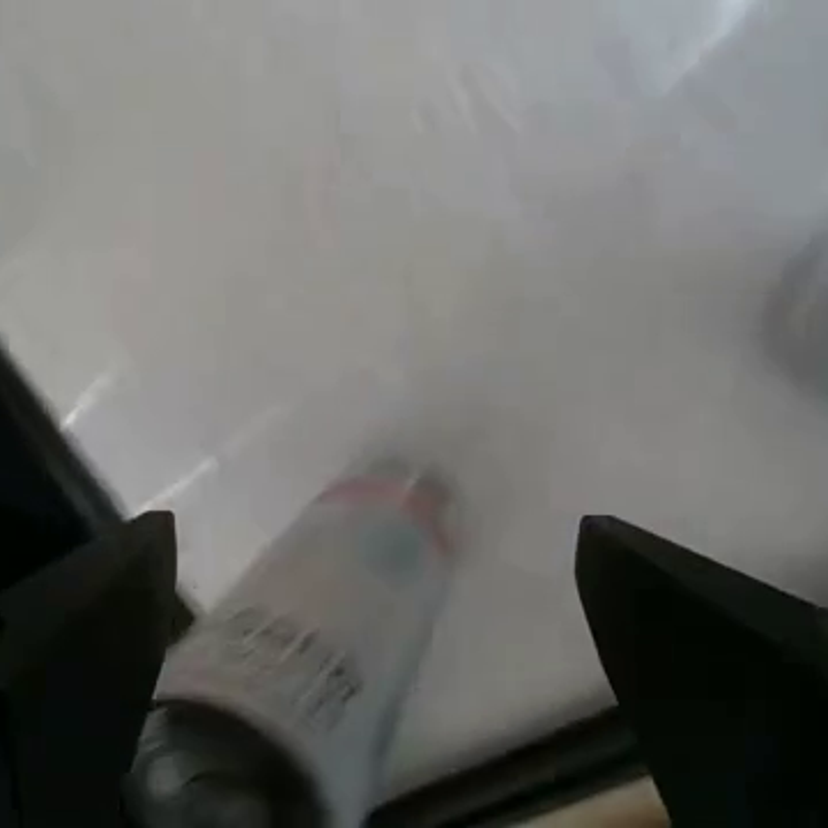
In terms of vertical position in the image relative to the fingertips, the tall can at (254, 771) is further down.
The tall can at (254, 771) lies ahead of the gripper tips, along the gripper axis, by 17 millimetres.
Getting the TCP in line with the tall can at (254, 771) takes 22 millimetres to the left and 61 millimetres down.
